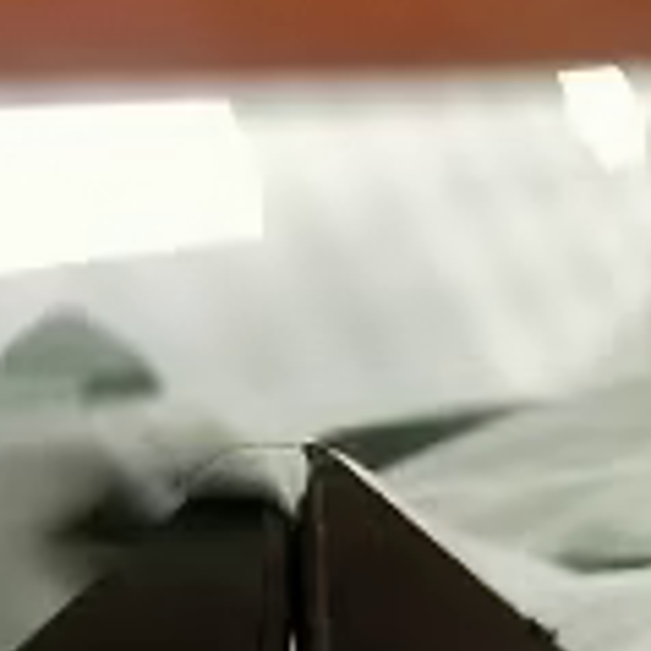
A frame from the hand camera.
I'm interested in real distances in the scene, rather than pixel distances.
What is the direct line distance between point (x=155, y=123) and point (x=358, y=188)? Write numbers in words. Fifteen centimetres.
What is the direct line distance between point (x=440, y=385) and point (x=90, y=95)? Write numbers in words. Twenty-eight centimetres.
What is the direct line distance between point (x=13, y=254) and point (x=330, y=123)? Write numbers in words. Twenty-seven centimetres.
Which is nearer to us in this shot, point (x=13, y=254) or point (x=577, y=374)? Point (x=13, y=254).
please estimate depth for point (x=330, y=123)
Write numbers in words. Eighty-eight centimetres.
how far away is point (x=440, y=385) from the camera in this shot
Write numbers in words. Eighty-one centimetres.
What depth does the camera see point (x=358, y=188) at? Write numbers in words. Eighty-six centimetres.
